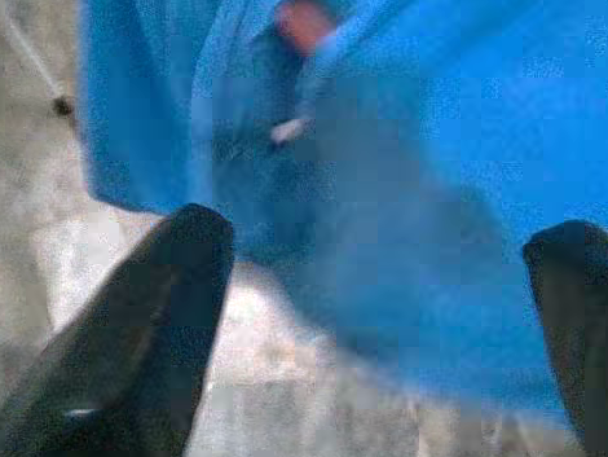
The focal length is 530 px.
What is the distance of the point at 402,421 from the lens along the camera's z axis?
1015 millimetres

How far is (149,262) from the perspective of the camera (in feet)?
0.250

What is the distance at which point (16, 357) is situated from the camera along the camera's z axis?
798 mm

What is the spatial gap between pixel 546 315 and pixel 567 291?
11 mm

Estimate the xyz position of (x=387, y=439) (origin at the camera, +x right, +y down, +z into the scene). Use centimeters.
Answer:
(15.8, 39.7, 98.4)

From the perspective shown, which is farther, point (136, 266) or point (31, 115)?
point (31, 115)

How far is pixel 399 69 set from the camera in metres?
0.139

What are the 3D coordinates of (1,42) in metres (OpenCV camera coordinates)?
(-0.549, -0.340, 0.982)

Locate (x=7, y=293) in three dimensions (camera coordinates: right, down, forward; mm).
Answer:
(-450, 98, 827)

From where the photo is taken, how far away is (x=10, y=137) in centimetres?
92.7

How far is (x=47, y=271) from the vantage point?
86.4 cm

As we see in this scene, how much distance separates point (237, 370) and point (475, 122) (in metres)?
0.838

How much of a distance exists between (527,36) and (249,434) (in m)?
0.849

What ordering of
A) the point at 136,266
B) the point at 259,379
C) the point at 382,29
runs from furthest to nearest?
the point at 259,379
the point at 382,29
the point at 136,266

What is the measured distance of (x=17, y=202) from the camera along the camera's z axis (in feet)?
2.916

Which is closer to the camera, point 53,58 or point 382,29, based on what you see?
point 382,29

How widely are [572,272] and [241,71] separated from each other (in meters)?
0.106

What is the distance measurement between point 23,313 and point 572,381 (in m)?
0.884

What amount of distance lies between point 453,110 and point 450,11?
0.086 ft

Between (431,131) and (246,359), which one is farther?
(246,359)

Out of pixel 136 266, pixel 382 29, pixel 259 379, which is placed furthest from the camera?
pixel 259 379

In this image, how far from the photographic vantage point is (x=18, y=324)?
816 millimetres

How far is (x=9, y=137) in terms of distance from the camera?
0.926 meters
